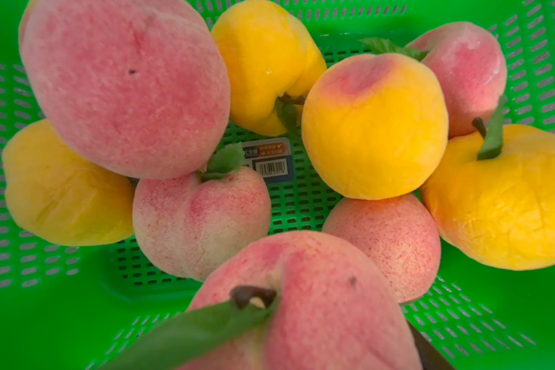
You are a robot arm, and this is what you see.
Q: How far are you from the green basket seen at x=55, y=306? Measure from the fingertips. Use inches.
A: 6
